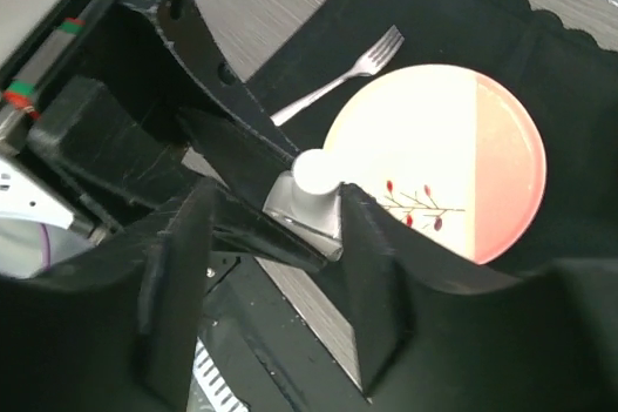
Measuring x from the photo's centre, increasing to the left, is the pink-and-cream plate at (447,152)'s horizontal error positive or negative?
negative
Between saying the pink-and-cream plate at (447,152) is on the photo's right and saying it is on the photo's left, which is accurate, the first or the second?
the first
